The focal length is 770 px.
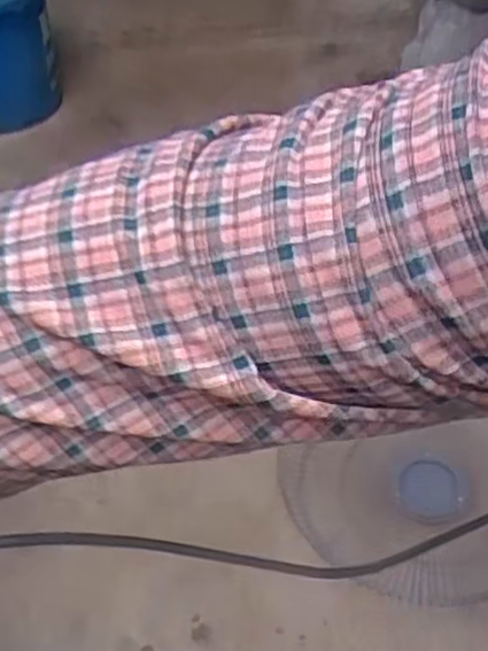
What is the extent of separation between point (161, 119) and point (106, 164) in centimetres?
143.9

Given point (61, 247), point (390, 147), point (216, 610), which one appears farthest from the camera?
point (216, 610)

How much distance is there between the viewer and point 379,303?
0.200 metres

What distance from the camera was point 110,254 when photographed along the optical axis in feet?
0.718

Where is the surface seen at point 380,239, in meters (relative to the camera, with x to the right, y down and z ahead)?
(0.034, -0.021, 0.195)

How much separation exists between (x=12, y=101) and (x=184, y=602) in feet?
3.472

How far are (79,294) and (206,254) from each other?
38 millimetres

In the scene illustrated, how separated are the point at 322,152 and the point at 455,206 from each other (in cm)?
4.1

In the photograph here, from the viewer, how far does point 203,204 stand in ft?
0.712

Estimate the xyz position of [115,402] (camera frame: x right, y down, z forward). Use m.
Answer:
(-0.039, 0.024, 0.236)

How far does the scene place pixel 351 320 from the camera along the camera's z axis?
7.96 inches

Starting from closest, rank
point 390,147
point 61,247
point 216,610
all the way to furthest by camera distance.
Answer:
point 390,147, point 61,247, point 216,610

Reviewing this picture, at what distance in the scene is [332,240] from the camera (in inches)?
7.83

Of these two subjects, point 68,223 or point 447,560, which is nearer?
point 68,223

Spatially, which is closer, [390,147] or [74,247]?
[390,147]

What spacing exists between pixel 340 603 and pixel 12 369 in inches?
25.22

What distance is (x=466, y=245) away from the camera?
0.187 meters

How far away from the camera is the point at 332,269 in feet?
0.655

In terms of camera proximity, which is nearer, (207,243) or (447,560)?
(207,243)

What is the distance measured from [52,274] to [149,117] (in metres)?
1.472

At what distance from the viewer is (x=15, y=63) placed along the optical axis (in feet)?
4.726

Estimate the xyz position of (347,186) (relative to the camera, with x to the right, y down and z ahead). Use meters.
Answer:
(0.026, -0.034, 0.198)

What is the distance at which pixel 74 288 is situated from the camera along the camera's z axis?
8.67 inches
